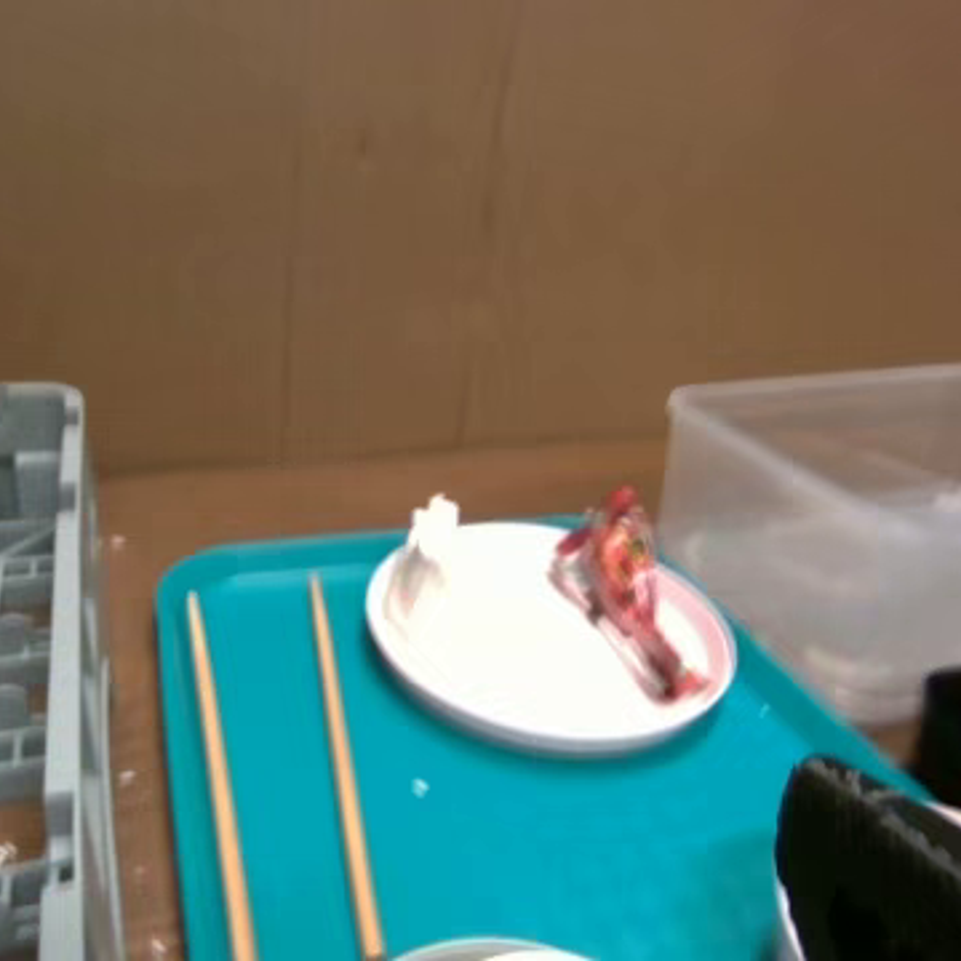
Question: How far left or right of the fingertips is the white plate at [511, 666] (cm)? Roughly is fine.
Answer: 7 to the right

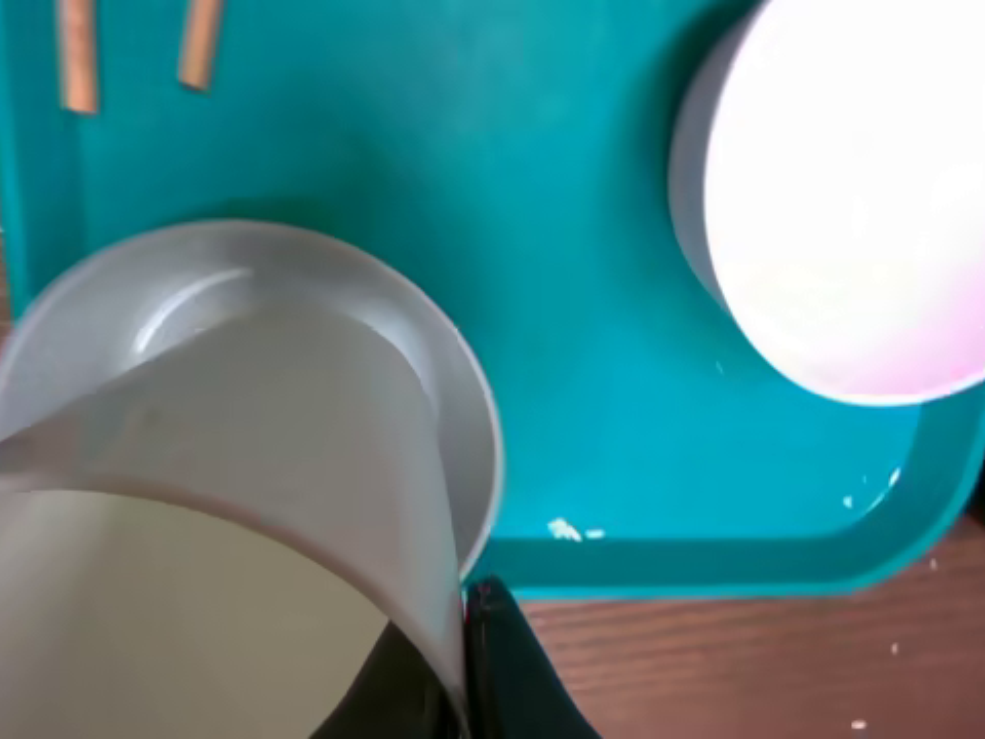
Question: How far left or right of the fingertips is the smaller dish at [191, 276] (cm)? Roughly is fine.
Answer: 7 to the left

